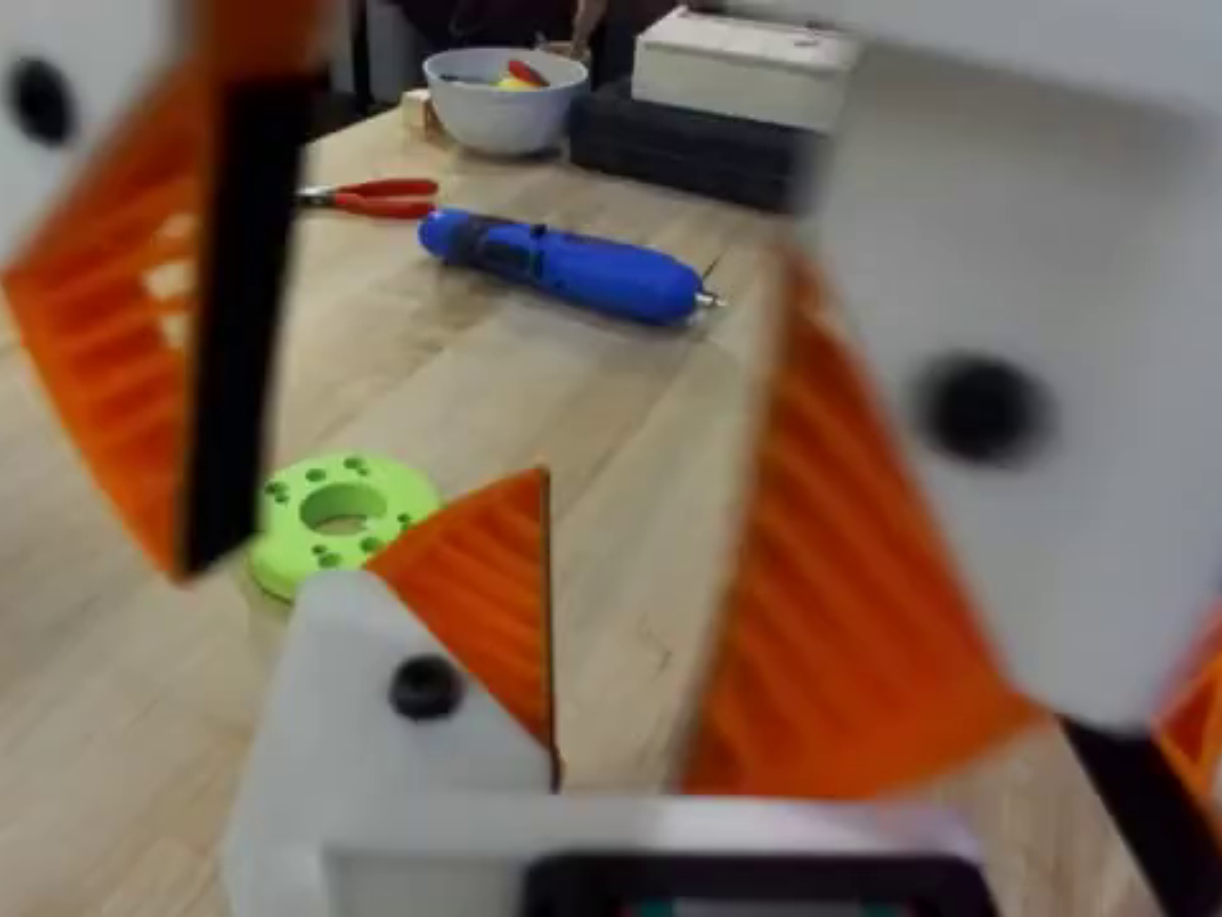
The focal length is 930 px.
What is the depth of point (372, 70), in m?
2.31
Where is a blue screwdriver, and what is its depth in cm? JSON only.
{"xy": [563, 263], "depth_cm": 60.6}
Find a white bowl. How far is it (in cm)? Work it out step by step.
Pixel: (507, 95)
Edge pixels: (431, 101), (571, 101)
Apparent span = 571 - 431 = 140 px
True span: about 12.6 cm
Distance from the camera = focal length * true span / apparent span = 930 * 12.6 / 140 = 83.7 cm
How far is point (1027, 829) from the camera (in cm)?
32.2
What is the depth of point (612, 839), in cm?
9.9
